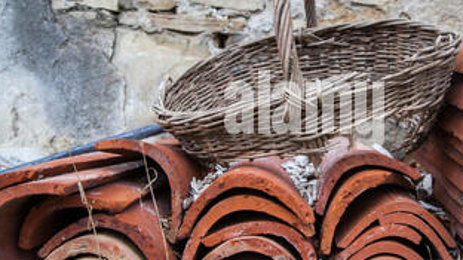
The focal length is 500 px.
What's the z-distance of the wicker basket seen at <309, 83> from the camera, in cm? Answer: 79.4 cm
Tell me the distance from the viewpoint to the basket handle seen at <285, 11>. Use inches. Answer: 28.8 in
